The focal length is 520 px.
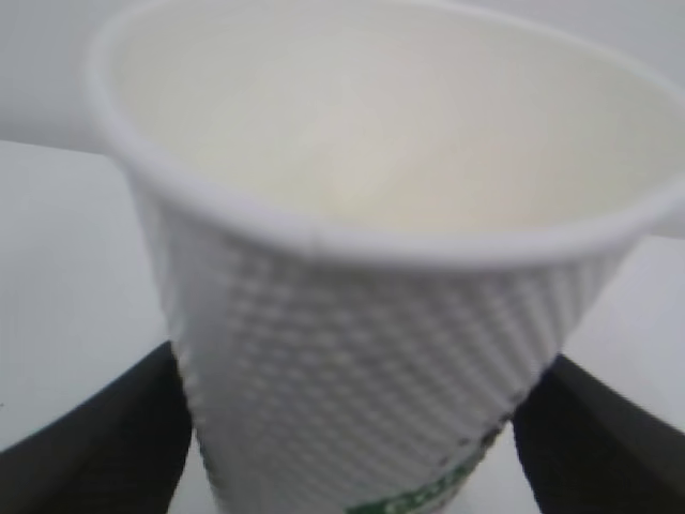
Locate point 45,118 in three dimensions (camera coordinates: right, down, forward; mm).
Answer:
(-154, -63, 276)

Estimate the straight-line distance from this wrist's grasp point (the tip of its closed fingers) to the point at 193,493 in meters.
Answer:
0.054

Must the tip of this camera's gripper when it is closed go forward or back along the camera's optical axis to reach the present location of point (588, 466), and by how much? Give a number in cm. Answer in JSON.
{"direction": "back", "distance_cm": 3.3}

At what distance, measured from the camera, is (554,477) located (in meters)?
0.099

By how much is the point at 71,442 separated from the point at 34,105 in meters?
0.248

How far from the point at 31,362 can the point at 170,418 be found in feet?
0.268

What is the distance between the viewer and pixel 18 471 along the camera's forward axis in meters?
0.070

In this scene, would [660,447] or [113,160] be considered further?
[113,160]

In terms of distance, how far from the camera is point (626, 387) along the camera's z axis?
182mm

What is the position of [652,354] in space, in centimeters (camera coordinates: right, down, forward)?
(11.5, 4.3, 19.7)

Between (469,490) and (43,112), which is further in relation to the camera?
(43,112)

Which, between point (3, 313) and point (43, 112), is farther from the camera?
point (43, 112)

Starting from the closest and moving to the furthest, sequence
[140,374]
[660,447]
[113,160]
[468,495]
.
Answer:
1. [660,447]
2. [140,374]
3. [468,495]
4. [113,160]

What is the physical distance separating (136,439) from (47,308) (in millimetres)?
108

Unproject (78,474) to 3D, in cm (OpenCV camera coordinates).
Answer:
(-3.5, 3.2, 7.1)

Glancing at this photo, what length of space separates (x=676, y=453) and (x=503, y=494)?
8.0 cm

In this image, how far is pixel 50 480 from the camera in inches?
2.65

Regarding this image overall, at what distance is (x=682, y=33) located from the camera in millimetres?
229

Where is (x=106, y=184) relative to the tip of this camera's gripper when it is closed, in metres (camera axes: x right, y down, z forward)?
(-0.110, -0.057, 0.122)

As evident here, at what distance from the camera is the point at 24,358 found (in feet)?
0.528

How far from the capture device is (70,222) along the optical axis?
0.711 feet

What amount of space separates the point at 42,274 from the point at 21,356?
0.038m

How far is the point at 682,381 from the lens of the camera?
0.188m

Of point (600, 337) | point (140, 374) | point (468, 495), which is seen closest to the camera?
point (140, 374)

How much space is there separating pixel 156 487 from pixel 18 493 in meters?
0.039

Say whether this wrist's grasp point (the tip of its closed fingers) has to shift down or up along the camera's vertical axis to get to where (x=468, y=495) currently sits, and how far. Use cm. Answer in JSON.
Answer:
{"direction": "down", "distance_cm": 3.8}

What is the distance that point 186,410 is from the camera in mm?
113
